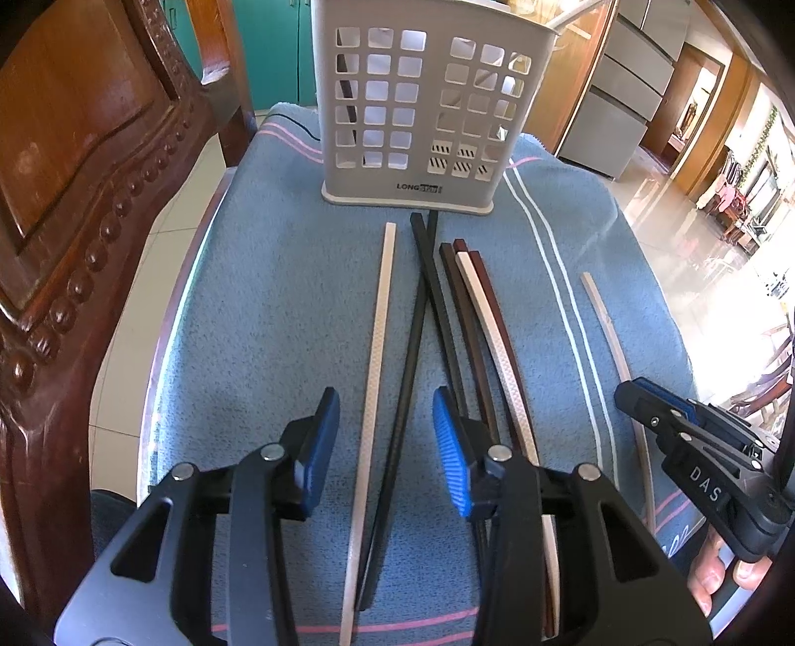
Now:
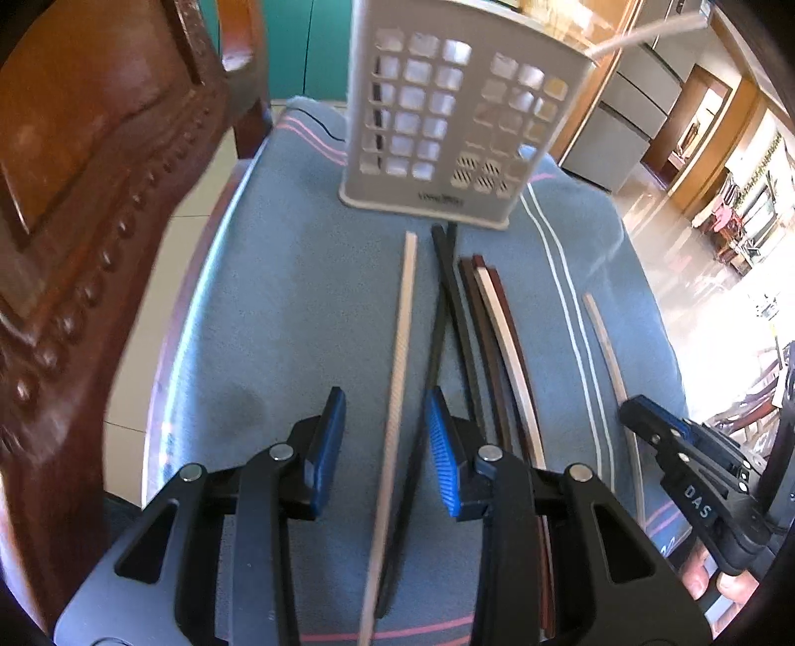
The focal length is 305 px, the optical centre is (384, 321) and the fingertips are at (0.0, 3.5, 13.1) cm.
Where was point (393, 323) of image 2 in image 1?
[372, 312]
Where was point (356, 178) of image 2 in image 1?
[333, 175]
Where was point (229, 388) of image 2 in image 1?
[214, 383]
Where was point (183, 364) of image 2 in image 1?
[171, 360]
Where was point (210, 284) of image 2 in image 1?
[197, 284]
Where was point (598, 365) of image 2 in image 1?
[595, 347]
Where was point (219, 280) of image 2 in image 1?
[206, 280]
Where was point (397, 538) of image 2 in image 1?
[377, 530]
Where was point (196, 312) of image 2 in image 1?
[184, 310]
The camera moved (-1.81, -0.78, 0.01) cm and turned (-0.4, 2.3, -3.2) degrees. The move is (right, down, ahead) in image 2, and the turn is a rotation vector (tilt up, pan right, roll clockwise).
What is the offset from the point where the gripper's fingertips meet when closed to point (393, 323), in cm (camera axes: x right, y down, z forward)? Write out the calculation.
In image 1: (372, 312)
Lens distortion: small
Without the rotation = (372, 312) rotated by (0.4, -2.3, 3.2) degrees = (360, 309)
Shift in x = 360 - 393 = -33 px
Pixels from centre = 360 - 384 = -24 px
Depth = (focal length * move right - pixels from centre * move ahead) / shift = (305 * (-1.81) - (-24) * 0.01) / (-33) = (-552.05 - (-0.24)) / (-33) = -551.81 / (-33) = 16.7 cm
Right of the camera = (x - centre x) * depth / focal length = (393 - 384) * 16.7 / 305 = 0.5 cm
Down from the camera = (y - centre y) * depth / focal length = (323 - 321) * 16.7 / 305 = 0.1 cm
Offset = (right, down, depth) - fingertips = (0.5, 0.1, 16.7) - (0.0, 3.5, 13.1) = (0.5, -3.4, 3.6) cm
If I closed now, would that point be between the fingertips? no
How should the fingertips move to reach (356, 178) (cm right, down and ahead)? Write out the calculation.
In image 1: (333, 175)
Lens distortion: small
Without the rotation = (333, 175) rotated by (0.4, -2.3, 3.2) degrees = (329, 168)
Shift in x = 329 - 356 = -27 px
Pixels from centre = 329 - 384 = -55 px
Depth = (focal length * move right - pixels from centre * move ahead) / shift = (305 * (-1.81) - (-55) * 0.01) / (-27) = (-552.05 - (-0.55)) / (-27) = -551.5 / (-27) = 20.4 cm
Right of the camera ≈ -2.1 cm
Down from the camera ≈ -10.4 cm
Offset = (right, down, depth) - fingertips = (-2.1, -10.4, 20.4) - (0.0, 3.5, 13.1) = (-2.1, -13.9, 7.3) cm
If I closed now, would that point be between the fingertips? no
